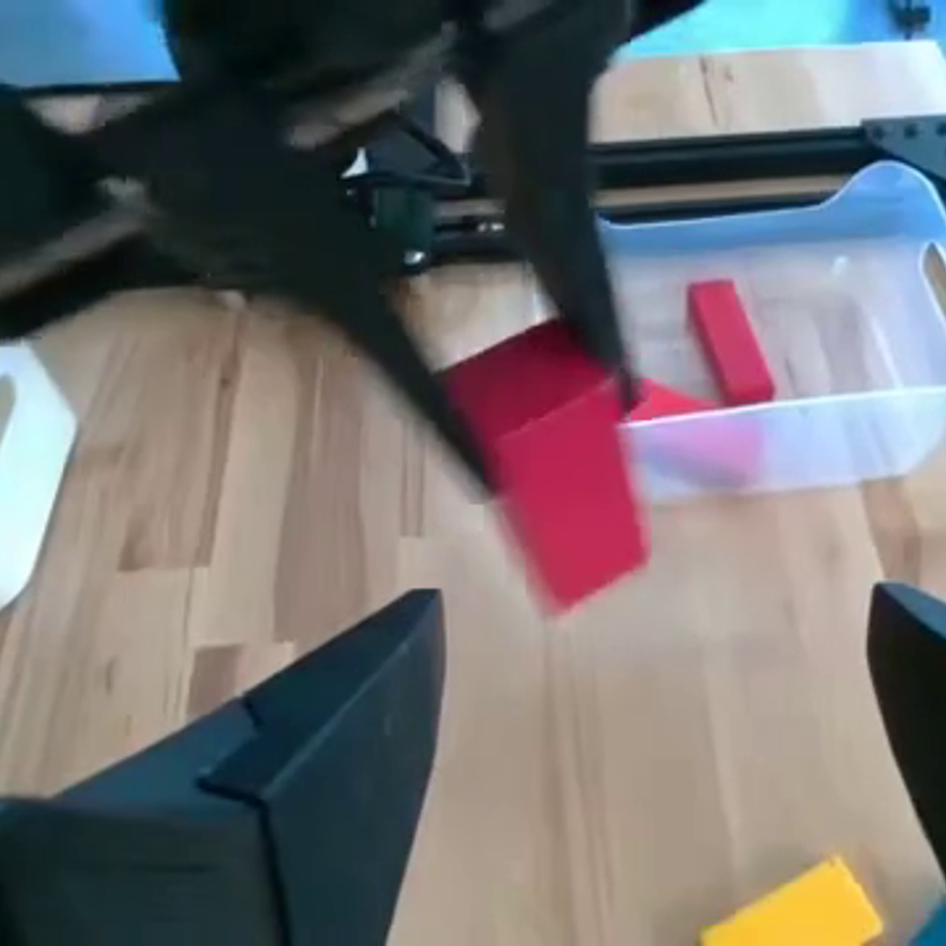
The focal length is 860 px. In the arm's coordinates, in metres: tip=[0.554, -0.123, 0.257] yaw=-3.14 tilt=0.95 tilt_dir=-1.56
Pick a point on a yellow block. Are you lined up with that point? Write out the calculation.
Yellow block: pixel (815, 910)
Where the gripper would land, going straight down: (623, 903)
Offset right in the image ≈ 0.070 m
Offset up in the image ≈ -0.004 m
Image right, in the arm's axes = (cos(yaw), sin(yaw)) = (cos(-3.14), sin(-3.14)) = (-1.000, -0.002)
Image up, in the arm's axes = (-sin(yaw), cos(yaw)) = (0.002, -1.000)
Move = offset right × image right + offset up × image up = 0.070 × (-1.000, -0.002) + (-0.004) × (0.002, -1.000) = (-0.070, 0.004) m
Goal = tip + move = (0.554, -0.123) + (-0.070, 0.004) = (0.484, -0.119) m
Length of the move = √((-0.070)² + 0.004²) = 0.070 m
Lined up (within 0.02 m)? 0.070 ≥ 0.02, so no
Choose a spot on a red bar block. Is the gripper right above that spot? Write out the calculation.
Red bar block: pixel (534, 395)
Where the gripper would land, going straight down: (623, 903)
Offset right in the image ≈ -0.021 m
Offset up in the image ≈ 0.065 m
Image right, in the arm's axes = (cos(yaw), sin(yaw)) = (cos(-3.14), sin(-3.14)) = (-1.000, -0.002)
Image up, in the arm's axes = (-sin(yaw), cos(yaw)) = (0.002, -1.000)
Move = offset right × image right + offset up × image up = -0.021 × (-1.000, -0.002) + 0.065 × (0.002, -1.000) = (0.021, -0.065) m
Goal = tip + move = (0.554, -0.123) + (0.021, -0.065) = (0.575, -0.188) m
Length of the move = √(0.021² + (-0.065)²) = 0.068 m
Lined up (within 0.02 m)? 0.068 ≥ 0.02, so no
